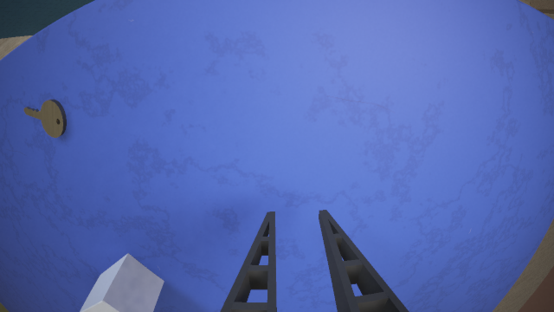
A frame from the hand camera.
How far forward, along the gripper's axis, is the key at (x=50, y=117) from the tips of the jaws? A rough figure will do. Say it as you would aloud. two centimetres
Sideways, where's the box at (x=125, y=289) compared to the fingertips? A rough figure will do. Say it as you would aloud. left by twelve centimetres
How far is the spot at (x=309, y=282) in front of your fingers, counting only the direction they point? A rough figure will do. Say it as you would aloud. three centimetres
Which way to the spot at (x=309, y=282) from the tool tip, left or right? right
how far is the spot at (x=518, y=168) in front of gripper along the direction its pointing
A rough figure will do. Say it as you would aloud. three centimetres
